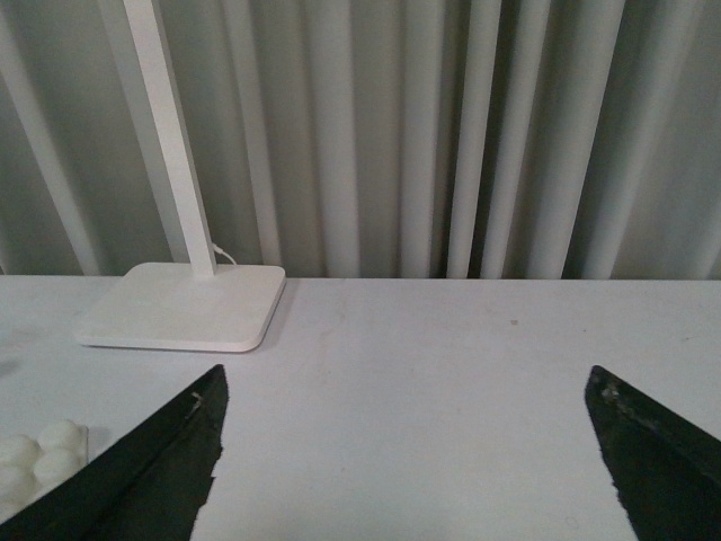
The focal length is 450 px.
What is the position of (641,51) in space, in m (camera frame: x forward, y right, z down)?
(0.463, 0.292, -0.234)

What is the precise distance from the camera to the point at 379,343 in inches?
18.48

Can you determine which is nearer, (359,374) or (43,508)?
(43,508)

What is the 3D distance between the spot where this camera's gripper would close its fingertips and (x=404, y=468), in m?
0.269

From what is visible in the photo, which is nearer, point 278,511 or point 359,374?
point 278,511

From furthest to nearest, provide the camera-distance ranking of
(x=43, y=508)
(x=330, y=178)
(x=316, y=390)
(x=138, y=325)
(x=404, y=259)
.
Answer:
(x=404, y=259)
(x=330, y=178)
(x=138, y=325)
(x=316, y=390)
(x=43, y=508)

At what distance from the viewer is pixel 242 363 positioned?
0.445m

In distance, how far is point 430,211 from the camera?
1.826ft

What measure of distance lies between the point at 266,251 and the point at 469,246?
267 mm

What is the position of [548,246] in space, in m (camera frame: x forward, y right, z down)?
(0.564, 0.236, -0.037)

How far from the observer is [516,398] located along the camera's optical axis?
39.7 cm

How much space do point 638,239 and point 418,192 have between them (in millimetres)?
299

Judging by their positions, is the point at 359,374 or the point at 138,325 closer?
the point at 359,374

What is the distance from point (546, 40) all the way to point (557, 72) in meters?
0.036

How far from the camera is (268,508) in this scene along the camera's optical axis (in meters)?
0.312

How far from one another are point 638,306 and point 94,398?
582 millimetres

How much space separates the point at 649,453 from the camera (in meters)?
0.080

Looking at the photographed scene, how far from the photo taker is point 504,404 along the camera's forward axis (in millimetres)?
392

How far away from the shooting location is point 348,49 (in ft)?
1.555

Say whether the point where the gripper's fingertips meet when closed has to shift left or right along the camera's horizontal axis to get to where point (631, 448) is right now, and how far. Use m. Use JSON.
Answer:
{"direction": "right", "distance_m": 0.043}

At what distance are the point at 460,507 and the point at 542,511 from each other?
0.183 ft

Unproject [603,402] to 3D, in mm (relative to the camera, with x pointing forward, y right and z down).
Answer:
(93, 51, 26)

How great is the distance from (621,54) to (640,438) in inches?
20.94

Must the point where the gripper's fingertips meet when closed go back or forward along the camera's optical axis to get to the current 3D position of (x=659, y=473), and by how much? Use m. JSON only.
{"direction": "back", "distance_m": 0.023}

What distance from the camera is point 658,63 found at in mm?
455

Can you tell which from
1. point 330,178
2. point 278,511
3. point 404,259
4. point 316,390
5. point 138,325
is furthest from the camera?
point 404,259

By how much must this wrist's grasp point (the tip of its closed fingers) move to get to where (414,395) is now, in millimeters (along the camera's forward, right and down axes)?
(303, 40, 85)
